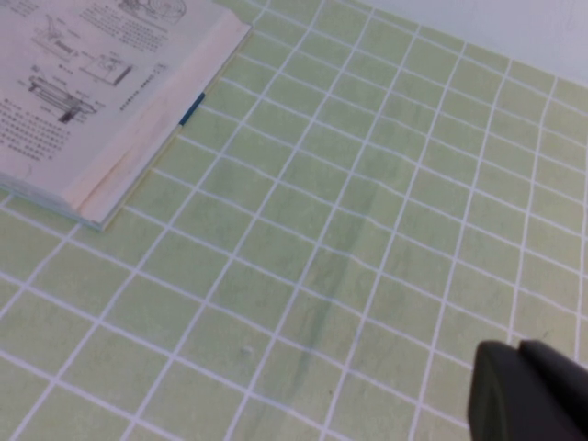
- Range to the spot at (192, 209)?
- 38.5 cm
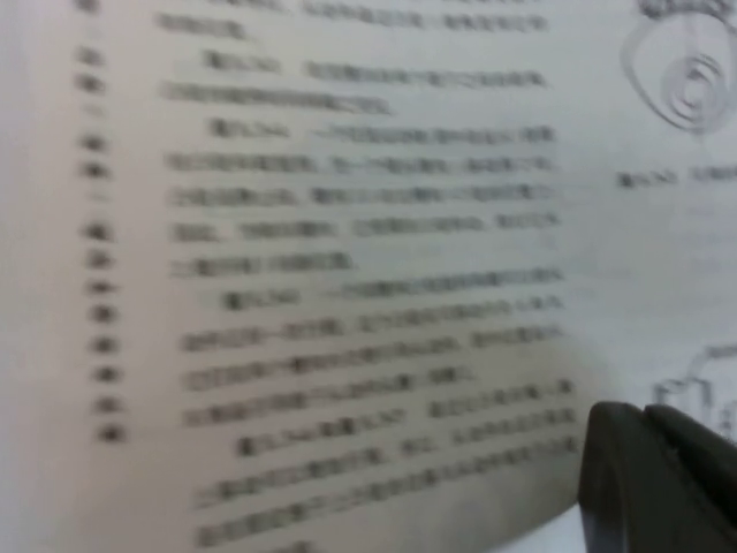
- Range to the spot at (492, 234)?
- 12.6 cm
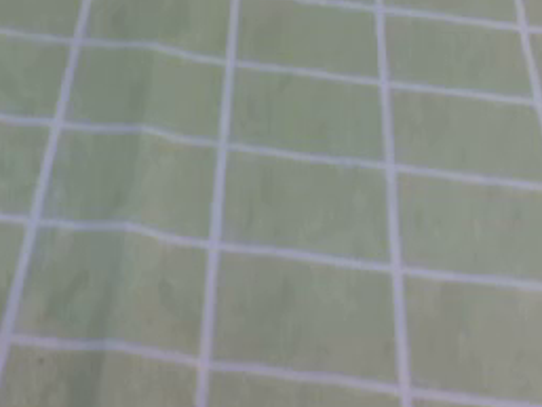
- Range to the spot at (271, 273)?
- 32.7 cm
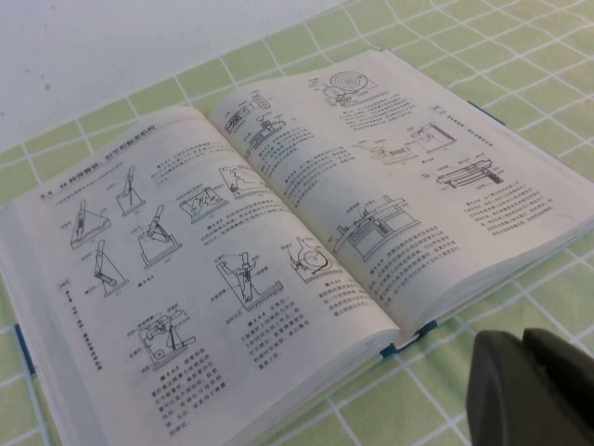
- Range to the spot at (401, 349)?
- 33.5 cm
